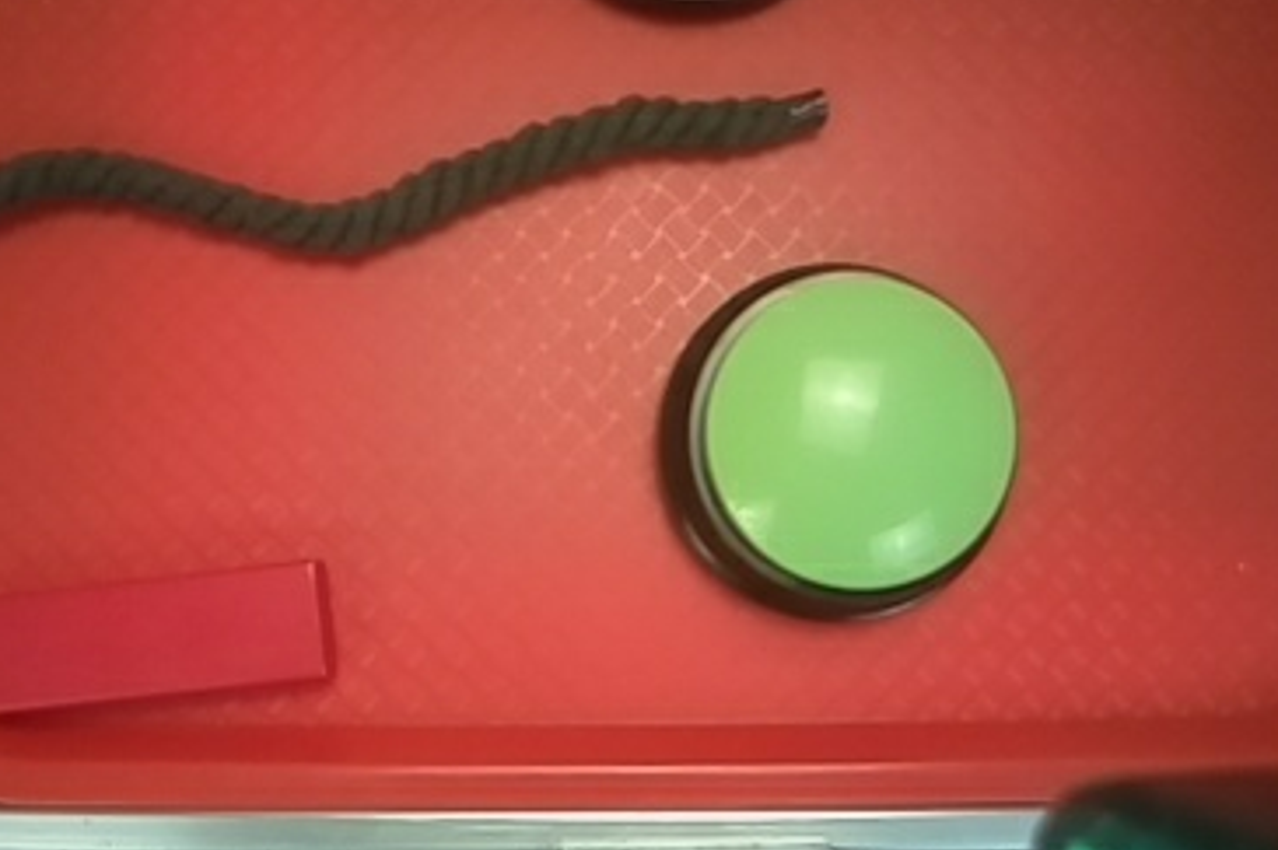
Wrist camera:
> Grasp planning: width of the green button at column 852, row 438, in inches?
Looks like 2.9in.
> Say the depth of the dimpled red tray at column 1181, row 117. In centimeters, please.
It's 29.5cm away.
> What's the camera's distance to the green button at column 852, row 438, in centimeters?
Depth: 25.8cm.
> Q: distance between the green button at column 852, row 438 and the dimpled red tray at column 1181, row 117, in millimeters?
They're about 136mm apart.
